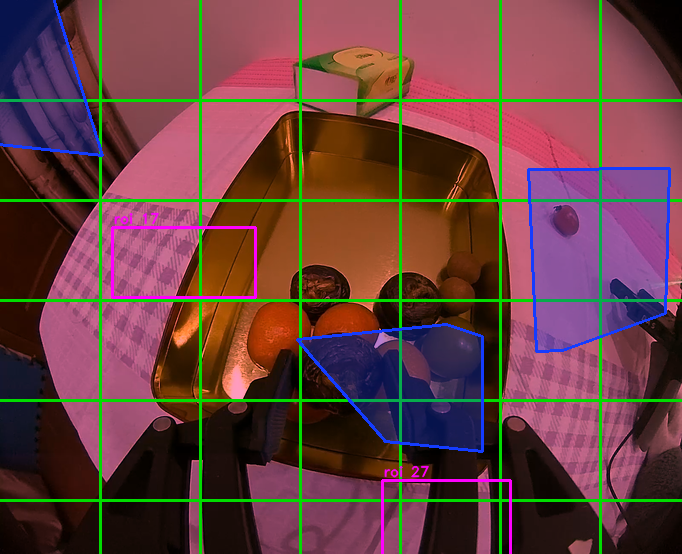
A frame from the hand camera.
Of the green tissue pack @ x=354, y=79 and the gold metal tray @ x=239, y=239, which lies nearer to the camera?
the gold metal tray
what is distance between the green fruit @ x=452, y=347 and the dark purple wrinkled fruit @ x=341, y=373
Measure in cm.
6.8 centimetres
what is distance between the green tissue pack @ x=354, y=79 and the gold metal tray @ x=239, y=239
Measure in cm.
20.1 centimetres
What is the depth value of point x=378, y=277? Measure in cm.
18.0 centimetres
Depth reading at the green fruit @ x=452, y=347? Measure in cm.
13.2 centimetres
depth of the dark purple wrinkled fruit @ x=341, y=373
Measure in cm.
10.1 centimetres
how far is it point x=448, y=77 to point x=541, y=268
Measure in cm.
35.7 centimetres
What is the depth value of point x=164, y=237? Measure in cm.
18.9 centimetres
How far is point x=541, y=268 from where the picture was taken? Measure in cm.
19.1 centimetres
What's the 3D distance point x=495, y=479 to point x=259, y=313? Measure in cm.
12.8 centimetres
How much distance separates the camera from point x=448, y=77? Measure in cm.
30.6 centimetres
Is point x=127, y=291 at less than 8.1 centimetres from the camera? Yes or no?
no
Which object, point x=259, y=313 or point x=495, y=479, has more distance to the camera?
point x=259, y=313
